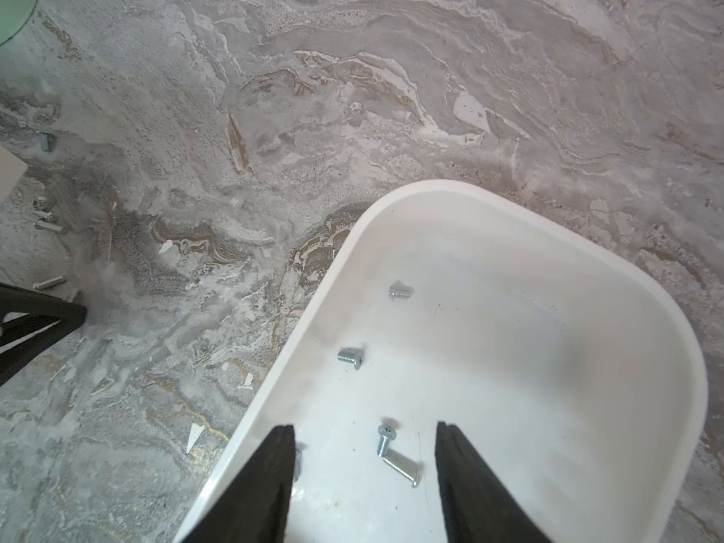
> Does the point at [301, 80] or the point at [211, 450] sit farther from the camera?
point at [301, 80]
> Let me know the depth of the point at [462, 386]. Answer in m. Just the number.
0.195
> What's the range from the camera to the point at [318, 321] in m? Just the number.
0.160
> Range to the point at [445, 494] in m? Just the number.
0.088
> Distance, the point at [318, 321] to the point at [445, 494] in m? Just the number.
0.093
